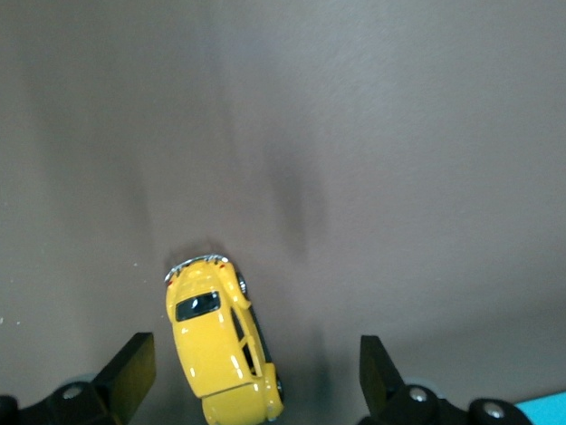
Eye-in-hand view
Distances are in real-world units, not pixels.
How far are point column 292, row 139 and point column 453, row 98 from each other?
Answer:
The estimated distance from point column 453, row 98 to point column 292, row 139 is 100 mm.
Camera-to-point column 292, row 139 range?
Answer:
Point column 292, row 139 lies at roughly 213 mm from the camera.
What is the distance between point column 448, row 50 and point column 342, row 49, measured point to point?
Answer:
The real-world distance between point column 448, row 50 and point column 342, row 49 is approximately 63 mm.
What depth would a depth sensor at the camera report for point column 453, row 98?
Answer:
Point column 453, row 98 sits 210 mm from the camera.
